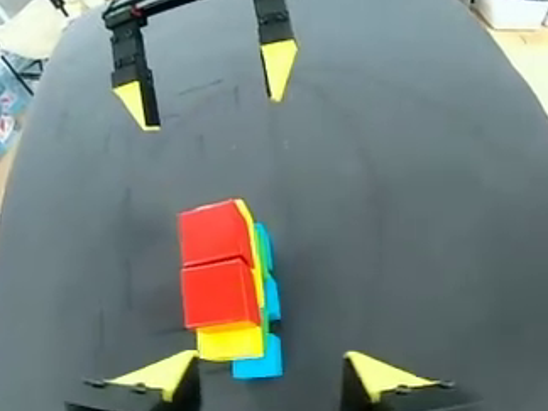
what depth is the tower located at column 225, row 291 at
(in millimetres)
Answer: 160 millimetres
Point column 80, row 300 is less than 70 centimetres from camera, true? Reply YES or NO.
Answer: YES
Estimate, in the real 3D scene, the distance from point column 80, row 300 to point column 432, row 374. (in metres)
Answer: 0.317 metres
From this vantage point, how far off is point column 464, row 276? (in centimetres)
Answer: 25.3 centimetres
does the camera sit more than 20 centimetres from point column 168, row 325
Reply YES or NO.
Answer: YES
